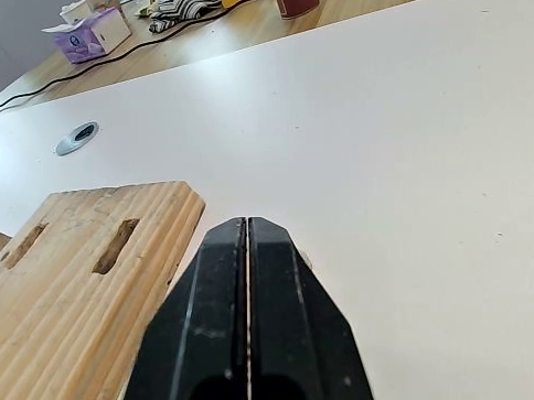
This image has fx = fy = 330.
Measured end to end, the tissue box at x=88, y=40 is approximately 15 centimeters.
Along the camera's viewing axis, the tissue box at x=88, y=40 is 69 centimeters out.
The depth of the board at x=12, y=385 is 15 centimeters.
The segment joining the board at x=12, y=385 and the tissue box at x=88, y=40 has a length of 72 centimeters.
